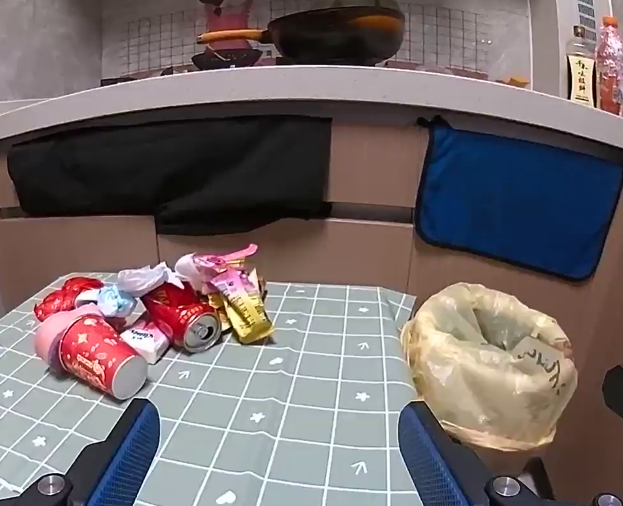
Along the viewing direction, how far away is the spot at column 206, row 270 in inches? Leave out the unit.
19.5
Along the viewing direction, how far away is the spot at column 494, row 159 in inches? Leave out the unit.
22.1
Along the viewing direction, how far away is the spot at column 63, row 31 in inches? Leave out the unit.
35.0
Along the viewing direction, how far away is the spot at column 574, row 229 in inches? Leave out the unit.
22.4
Along the viewing direction, how far away is the spot at column 242, row 191 in inches? Leave out the unit.
23.7
